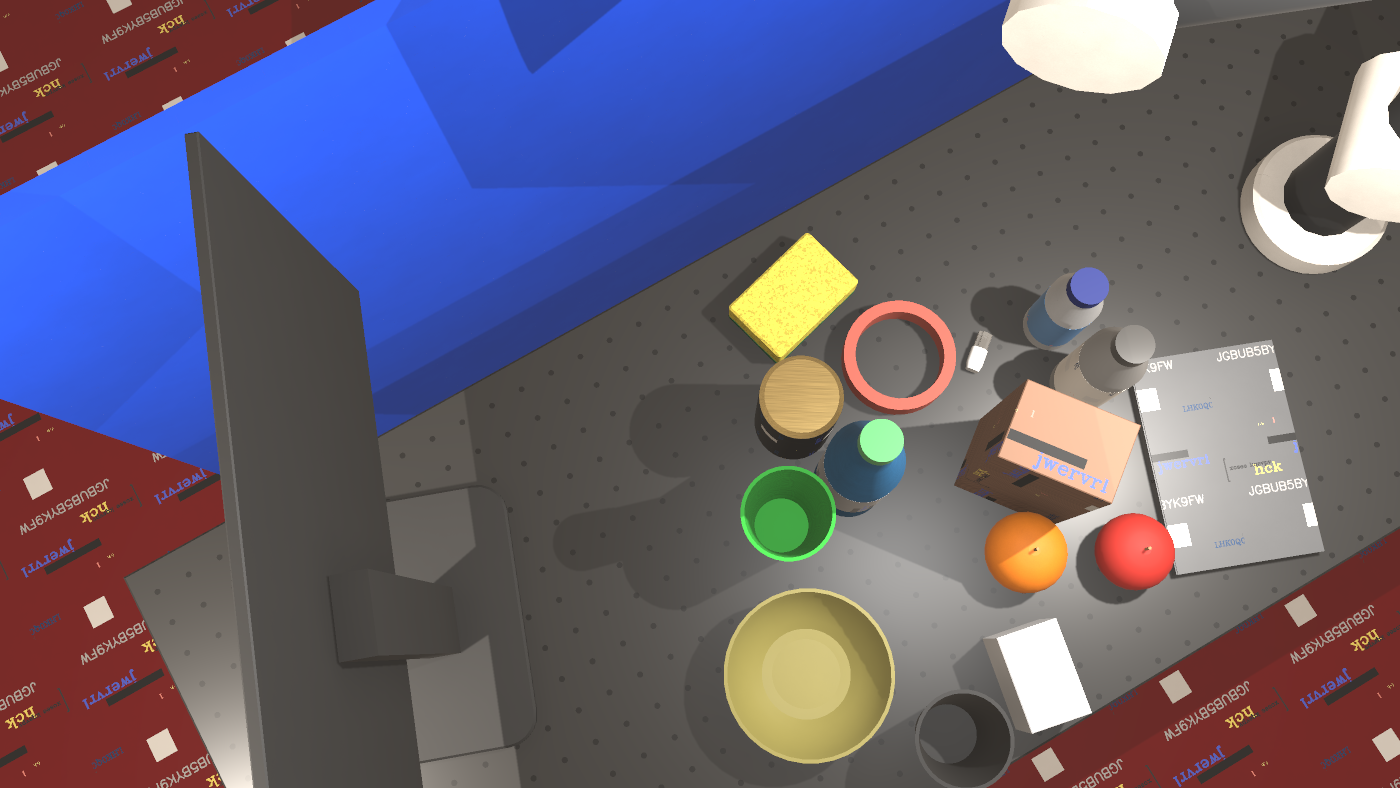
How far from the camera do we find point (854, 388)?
1.107m

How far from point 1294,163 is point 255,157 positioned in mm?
862

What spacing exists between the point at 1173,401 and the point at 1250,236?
16.9 centimetres

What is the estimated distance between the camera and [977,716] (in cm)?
105.2

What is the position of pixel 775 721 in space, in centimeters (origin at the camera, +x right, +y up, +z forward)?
(6.2, -26.9, 106.1)

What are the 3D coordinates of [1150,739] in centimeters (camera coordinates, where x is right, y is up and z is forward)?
(63.5, -48.7, 182.2)

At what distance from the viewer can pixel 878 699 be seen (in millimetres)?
1048

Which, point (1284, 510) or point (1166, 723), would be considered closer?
point (1284, 510)

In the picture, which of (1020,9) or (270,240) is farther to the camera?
(270,240)

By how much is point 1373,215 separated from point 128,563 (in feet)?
5.451

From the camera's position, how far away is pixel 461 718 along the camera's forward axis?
3.496ft

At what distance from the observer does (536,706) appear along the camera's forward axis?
1074 mm

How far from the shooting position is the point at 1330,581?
1.861 metres

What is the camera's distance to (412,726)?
3.204ft

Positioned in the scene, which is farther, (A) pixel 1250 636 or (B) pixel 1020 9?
(A) pixel 1250 636

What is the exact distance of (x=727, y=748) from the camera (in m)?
1.068

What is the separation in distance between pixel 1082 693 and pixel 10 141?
180.8cm

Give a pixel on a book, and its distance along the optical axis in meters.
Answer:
(1224,458), 1.098 meters

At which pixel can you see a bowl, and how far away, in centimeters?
[809,675], 107.5 centimeters
